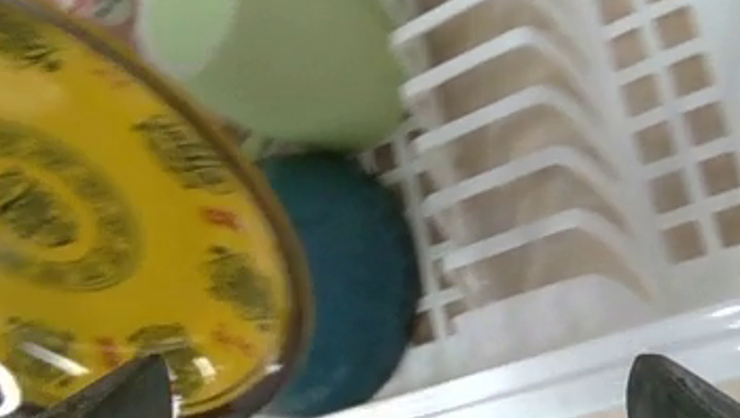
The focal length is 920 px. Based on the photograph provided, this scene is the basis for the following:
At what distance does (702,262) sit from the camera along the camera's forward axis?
1.079ft

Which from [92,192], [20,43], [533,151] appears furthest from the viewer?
[533,151]

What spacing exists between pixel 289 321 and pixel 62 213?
0.200 ft

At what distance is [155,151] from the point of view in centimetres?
19.8

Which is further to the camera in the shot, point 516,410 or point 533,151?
point 533,151

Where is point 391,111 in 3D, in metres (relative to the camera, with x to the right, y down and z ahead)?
(0.010, -0.042, 0.405)

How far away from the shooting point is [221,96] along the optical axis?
1.182ft

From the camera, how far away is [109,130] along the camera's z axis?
0.199 m

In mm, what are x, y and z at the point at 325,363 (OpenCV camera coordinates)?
(-18, 64, 376)

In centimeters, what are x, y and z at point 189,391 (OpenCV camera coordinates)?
(-4.7, 4.9, 24.5)

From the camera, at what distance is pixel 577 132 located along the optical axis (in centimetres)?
36.4

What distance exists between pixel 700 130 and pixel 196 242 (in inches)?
8.11

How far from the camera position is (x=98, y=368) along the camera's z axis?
0.259 m

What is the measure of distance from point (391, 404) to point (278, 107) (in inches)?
6.47

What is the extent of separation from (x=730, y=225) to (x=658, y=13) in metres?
0.088

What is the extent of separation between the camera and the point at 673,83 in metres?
0.344

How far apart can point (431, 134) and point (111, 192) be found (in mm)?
208

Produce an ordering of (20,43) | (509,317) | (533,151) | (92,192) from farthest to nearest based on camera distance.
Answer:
(533,151) > (509,317) > (92,192) > (20,43)

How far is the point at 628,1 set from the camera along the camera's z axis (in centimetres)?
35.9

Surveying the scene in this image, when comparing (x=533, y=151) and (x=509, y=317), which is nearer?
(x=509, y=317)

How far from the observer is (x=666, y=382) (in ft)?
0.411

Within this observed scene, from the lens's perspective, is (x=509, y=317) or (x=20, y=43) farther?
(x=509, y=317)

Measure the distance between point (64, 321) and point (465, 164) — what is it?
0.195 meters
